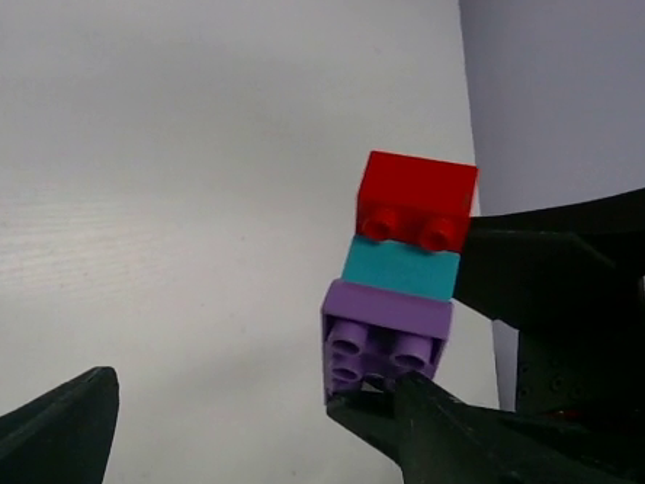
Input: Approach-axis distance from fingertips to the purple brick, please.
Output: Moving straight along its axis, the tool tip reaches the level of the purple brick after 7 mm.
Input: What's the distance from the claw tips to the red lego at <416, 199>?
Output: Distance from the fingertips to the red lego at <416, 199>: 66 mm.
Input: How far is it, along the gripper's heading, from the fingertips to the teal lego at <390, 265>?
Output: Along the gripper's pointing direction, the teal lego at <390, 265> lies ahead of the fingertips by 30 mm.
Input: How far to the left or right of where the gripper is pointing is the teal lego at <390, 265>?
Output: The arm's lateral step to align the jaws with the teal lego at <390, 265> is 38 mm right.
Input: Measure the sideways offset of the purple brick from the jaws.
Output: The lateral move that lines the hand up with the purple brick is 34 mm right.
